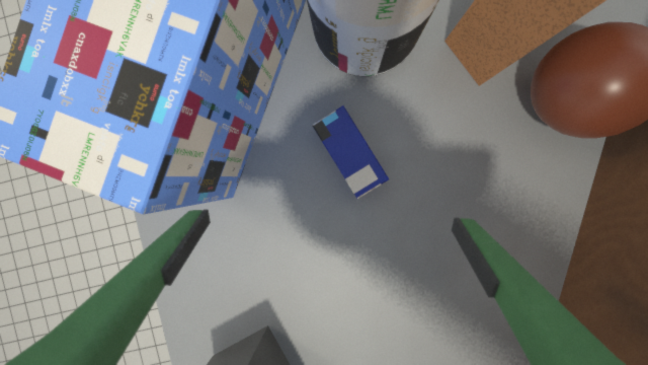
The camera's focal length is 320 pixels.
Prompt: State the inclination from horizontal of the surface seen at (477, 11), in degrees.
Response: 90 deg

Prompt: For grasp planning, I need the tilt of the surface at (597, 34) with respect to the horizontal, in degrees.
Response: 51 deg

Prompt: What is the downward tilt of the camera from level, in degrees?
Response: 86 deg

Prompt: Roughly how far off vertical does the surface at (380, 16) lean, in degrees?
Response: 0 deg

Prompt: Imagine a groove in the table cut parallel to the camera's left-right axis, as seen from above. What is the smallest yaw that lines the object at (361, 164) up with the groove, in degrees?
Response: 58 deg

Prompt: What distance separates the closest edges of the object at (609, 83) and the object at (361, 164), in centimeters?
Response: 9 cm

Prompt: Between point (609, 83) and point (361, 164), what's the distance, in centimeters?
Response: 12 cm

